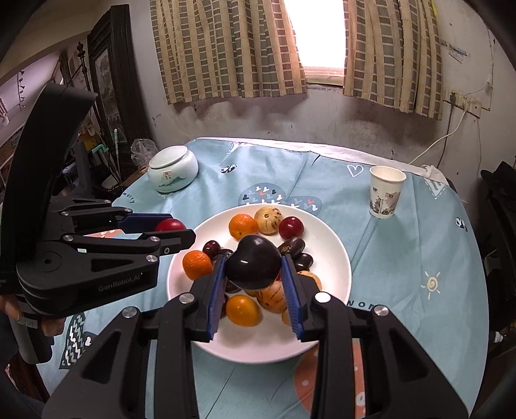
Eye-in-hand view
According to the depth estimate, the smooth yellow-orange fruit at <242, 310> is 0.21 metres from the camera.
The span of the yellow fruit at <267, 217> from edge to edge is 0.04 metres.
